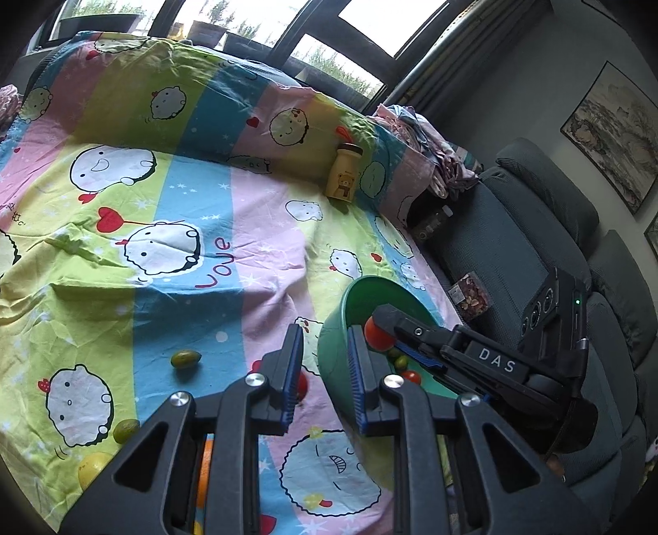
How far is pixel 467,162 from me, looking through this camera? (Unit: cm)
About 91.8 centimeters.

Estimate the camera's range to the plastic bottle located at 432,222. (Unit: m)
About 0.758 meters.

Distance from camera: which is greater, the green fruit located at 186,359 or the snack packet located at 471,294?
The snack packet.

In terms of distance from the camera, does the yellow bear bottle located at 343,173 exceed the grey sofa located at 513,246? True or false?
False.

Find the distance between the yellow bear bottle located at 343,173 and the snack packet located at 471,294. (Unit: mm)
About 481 millimeters.

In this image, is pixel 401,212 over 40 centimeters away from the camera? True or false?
True.

